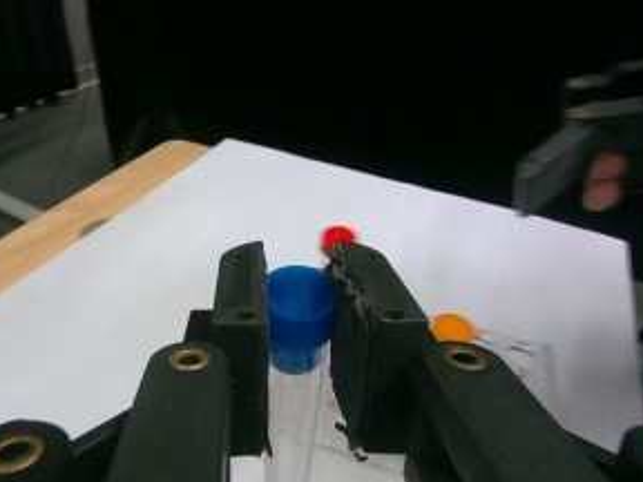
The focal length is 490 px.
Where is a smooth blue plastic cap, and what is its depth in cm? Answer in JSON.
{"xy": [300, 291], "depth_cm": 9.2}
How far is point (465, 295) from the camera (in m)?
0.44
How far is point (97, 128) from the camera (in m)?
2.25
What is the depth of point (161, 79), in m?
1.51
